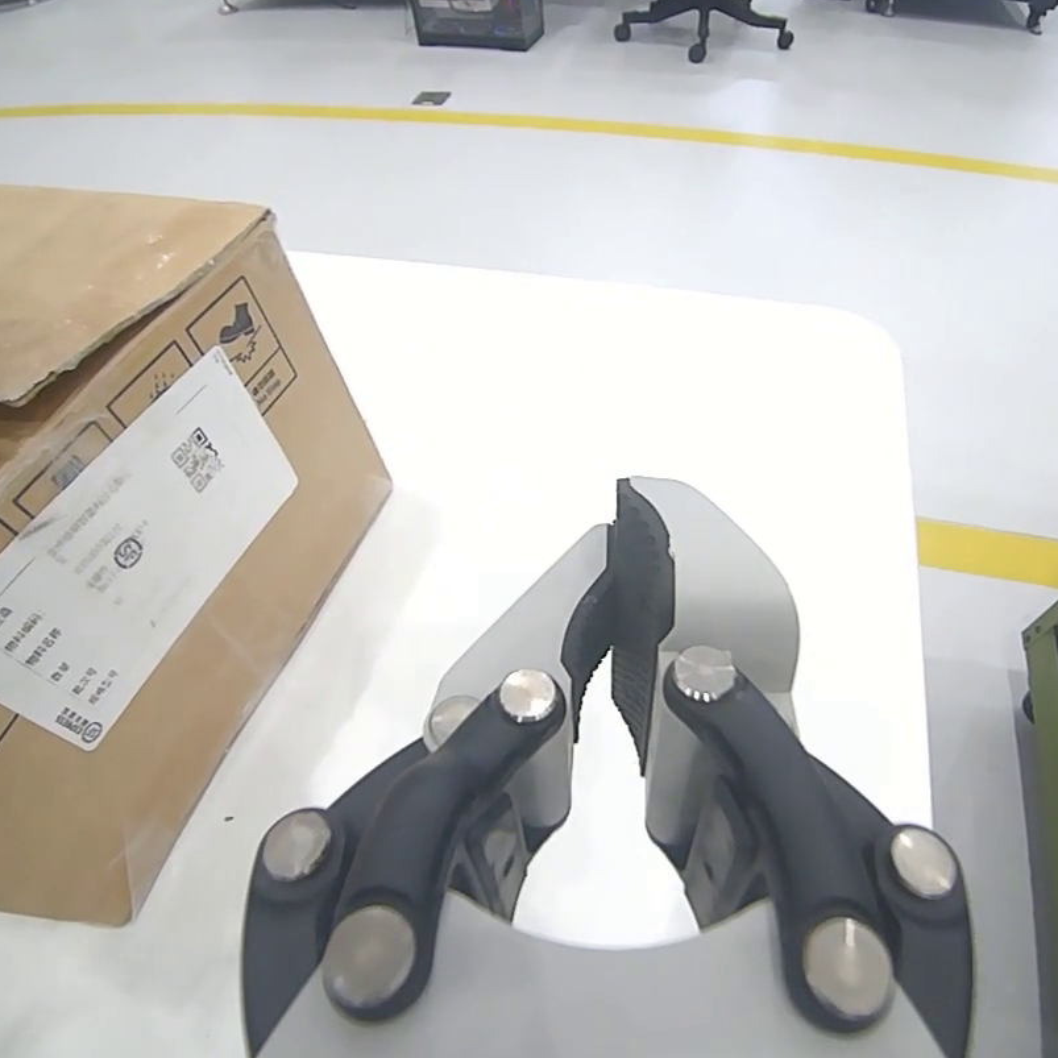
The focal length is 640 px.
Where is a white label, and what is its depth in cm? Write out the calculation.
Location: (104, 544)
Endpoints: (0, 703), (252, 401)
Size in the image = sqrt((252 - 0)**2 + (703 - 401)**2) = 393 px
Actual size ~ 12.7 cm
Distance = focal length * actual size / size in the image = 640 * 12.7 / 393 = 20.7 cm
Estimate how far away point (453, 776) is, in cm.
7.5
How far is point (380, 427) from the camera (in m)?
0.392
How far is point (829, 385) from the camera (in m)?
0.404
